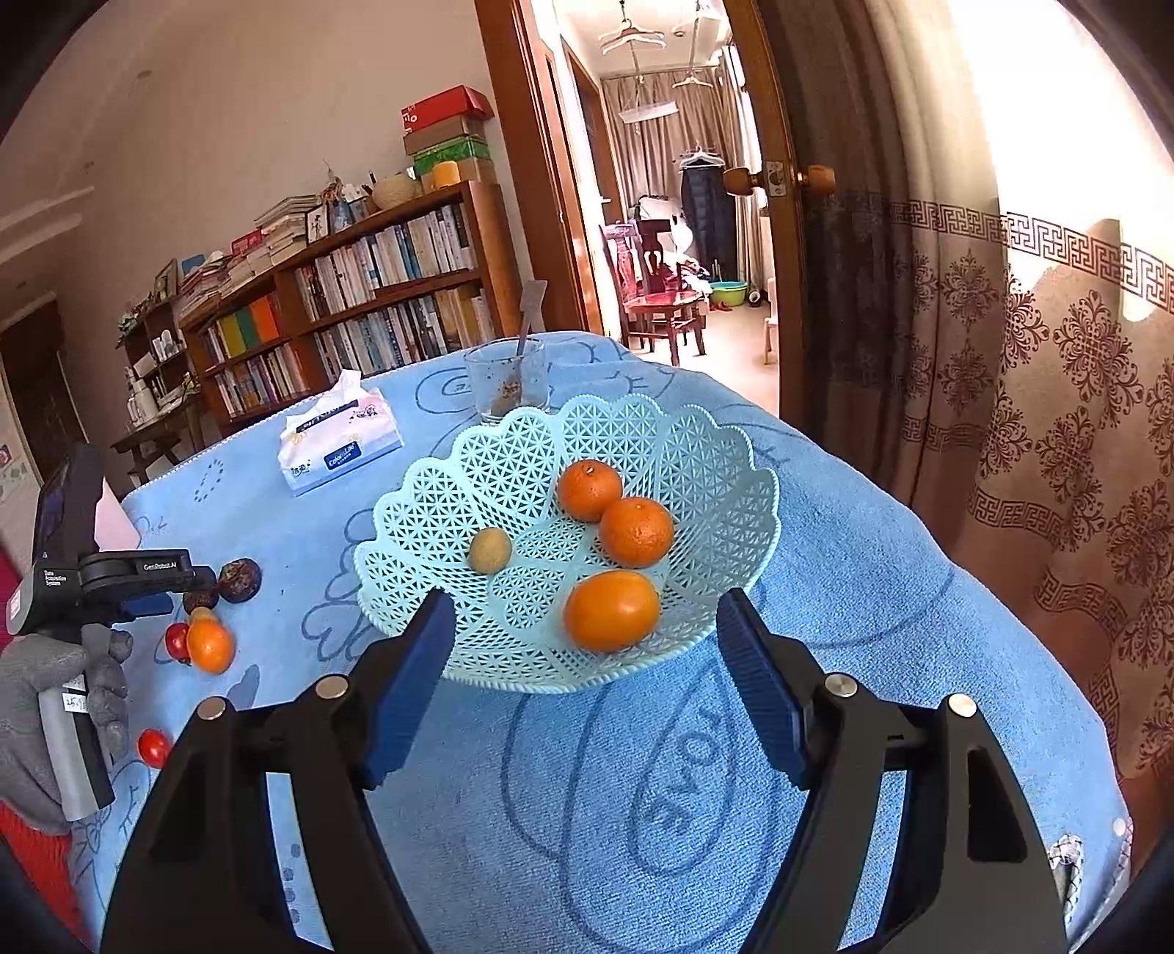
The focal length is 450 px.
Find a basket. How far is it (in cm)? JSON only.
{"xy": [499, 475], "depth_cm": 30.2}
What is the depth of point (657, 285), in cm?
292.8
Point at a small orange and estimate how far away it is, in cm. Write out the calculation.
Position in the image: (588, 488)
Opposite edges: (566, 512), (609, 466)
Size in the image = sqrt((609 - 566)^2 + (512 - 466)^2) = 63 px
True size: about 3.8 cm
Depth = focal length * true size / size in the image = 450 * 3.8 / 63 = 27.1 cm
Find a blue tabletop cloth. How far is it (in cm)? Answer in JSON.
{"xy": [536, 823], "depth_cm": 13.8}
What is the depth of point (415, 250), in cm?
118.9
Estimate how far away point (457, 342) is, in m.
1.331
